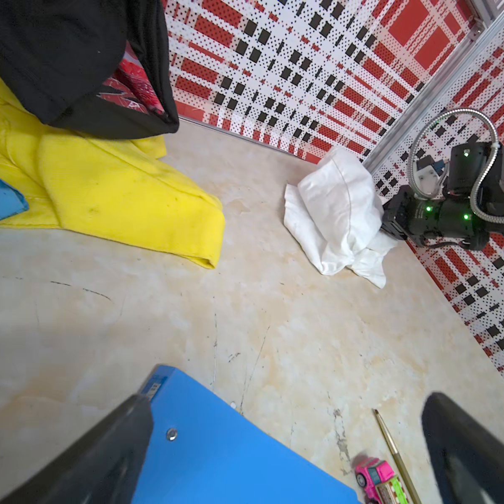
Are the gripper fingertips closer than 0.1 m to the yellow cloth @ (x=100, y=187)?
nope
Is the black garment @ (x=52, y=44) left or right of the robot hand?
From what I can see, left.
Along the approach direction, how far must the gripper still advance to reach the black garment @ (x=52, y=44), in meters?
Close to 0.207 m.
